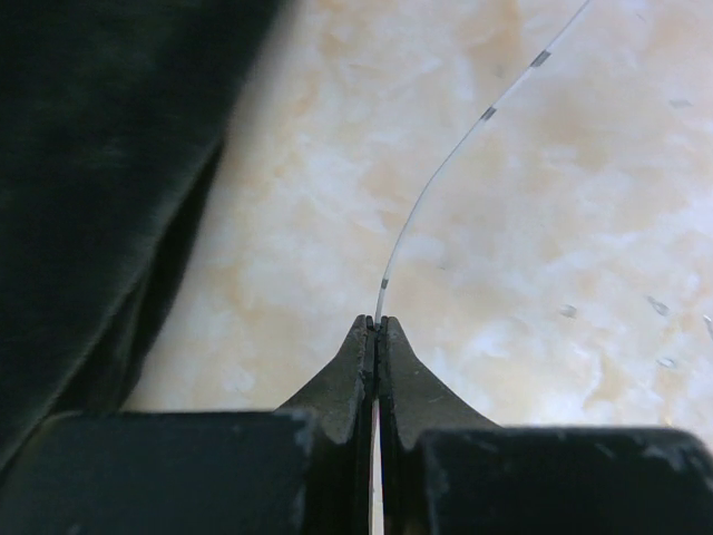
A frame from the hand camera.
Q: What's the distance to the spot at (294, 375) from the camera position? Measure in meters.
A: ~0.270 m
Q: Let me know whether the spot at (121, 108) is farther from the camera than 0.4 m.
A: No
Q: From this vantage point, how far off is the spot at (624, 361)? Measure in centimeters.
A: ~21.2 cm
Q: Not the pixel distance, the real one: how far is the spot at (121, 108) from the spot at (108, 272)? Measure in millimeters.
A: ~66 mm
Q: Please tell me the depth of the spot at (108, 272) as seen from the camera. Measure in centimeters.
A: ~20.2 cm
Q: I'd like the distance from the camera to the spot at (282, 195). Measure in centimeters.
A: ~27.6 cm
